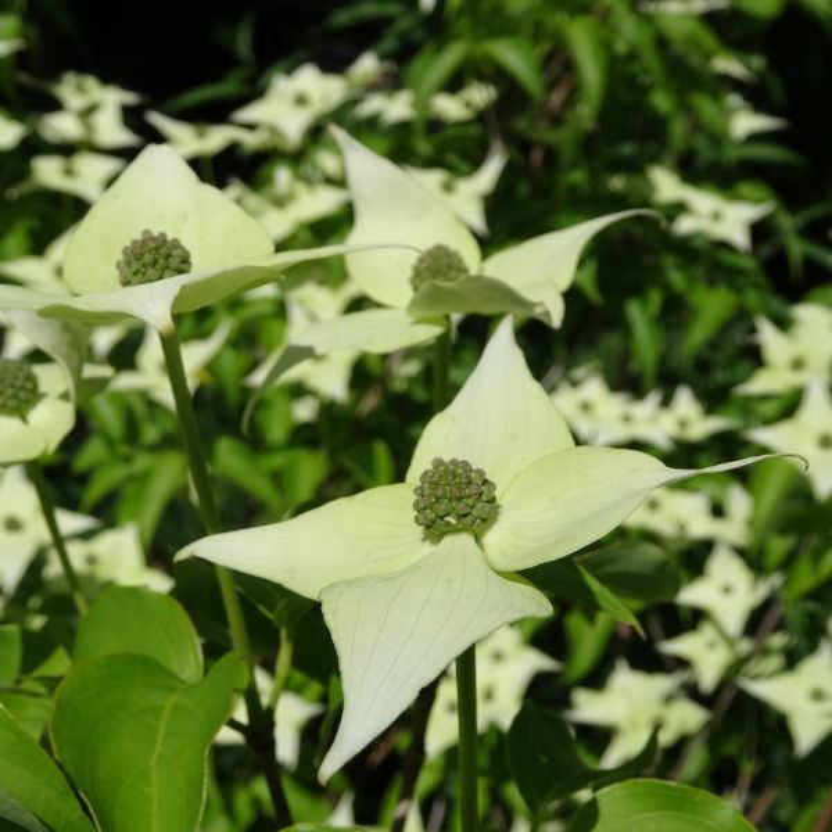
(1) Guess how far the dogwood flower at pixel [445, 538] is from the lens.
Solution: It's about 0.22 m away.
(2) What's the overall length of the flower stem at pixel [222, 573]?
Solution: 0.07 m or so.
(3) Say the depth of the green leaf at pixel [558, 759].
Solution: 0.25 m or so.
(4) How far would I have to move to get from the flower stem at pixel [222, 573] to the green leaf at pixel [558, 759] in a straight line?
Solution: Roughly 0.06 m in a straight line.
